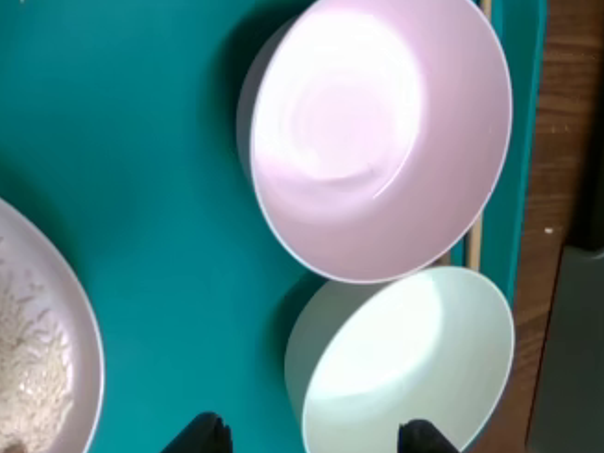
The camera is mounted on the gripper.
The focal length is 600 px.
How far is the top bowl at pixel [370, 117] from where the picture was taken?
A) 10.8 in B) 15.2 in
A)
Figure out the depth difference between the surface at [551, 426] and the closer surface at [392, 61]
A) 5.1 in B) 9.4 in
A)
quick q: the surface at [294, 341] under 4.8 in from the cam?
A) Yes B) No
B)
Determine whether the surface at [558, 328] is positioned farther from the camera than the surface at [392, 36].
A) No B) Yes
B)
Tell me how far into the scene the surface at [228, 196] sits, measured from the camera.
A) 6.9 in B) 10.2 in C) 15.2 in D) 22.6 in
B)
